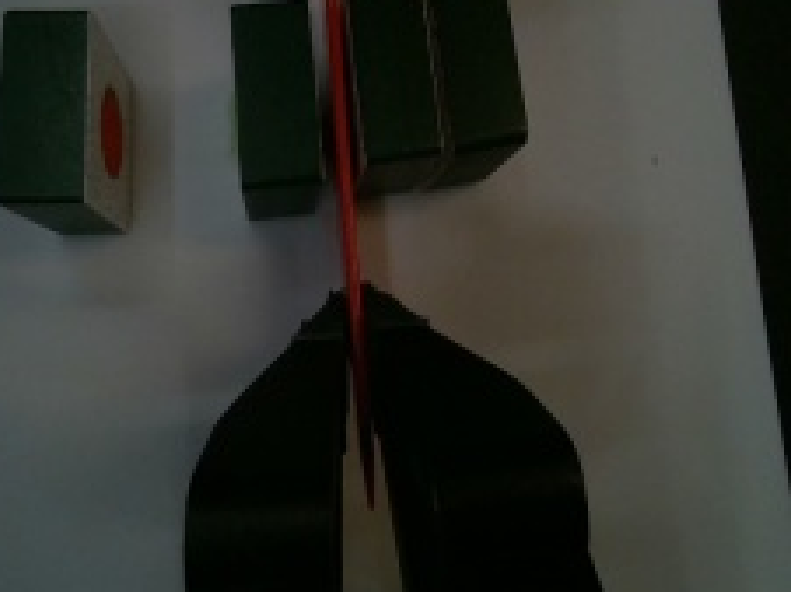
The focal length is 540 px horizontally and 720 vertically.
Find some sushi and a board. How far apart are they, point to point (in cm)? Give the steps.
Sushi: at (425, 71), depth ≈ 12.0 cm
Board: at (106, 380), depth ≈ 13.6 cm
Gap across the image ≈ 9.6 cm
Depth gap = 13.6 − 12.0 = 1.6 cm
Straight-line distance = √(gap across the image² + depth gap²) = √(9.6² + 1.6²) = 9.7 cm
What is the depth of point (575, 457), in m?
0.074
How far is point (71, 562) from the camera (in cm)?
13.0
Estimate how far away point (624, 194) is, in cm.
15.3
